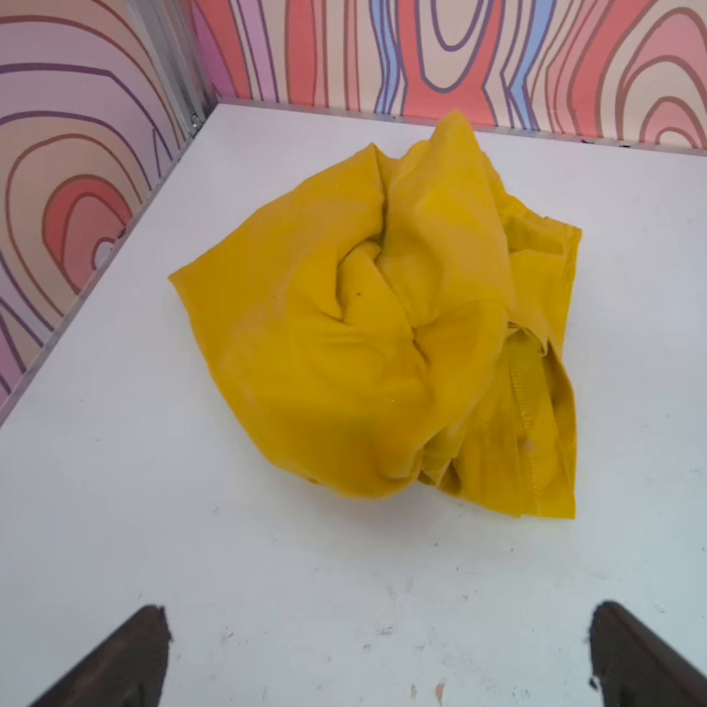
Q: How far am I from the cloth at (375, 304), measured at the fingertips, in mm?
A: About 152 millimeters
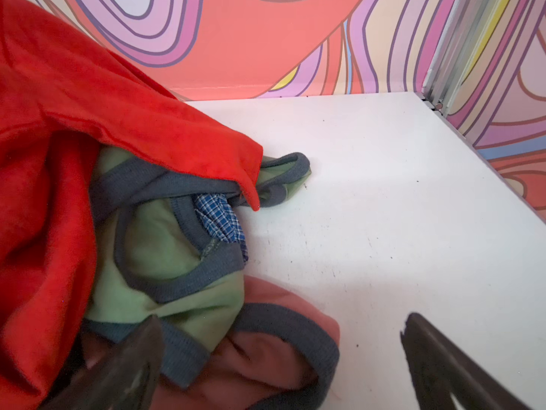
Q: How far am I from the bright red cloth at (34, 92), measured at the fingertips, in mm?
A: About 126 millimeters
